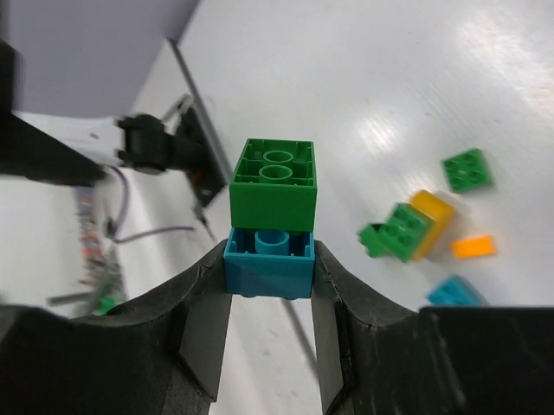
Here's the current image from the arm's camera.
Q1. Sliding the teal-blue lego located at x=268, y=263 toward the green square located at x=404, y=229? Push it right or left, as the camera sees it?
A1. right

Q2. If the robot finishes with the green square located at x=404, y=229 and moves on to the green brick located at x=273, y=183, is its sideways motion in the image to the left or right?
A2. left

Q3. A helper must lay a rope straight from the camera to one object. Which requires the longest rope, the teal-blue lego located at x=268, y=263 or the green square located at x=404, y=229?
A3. the green square

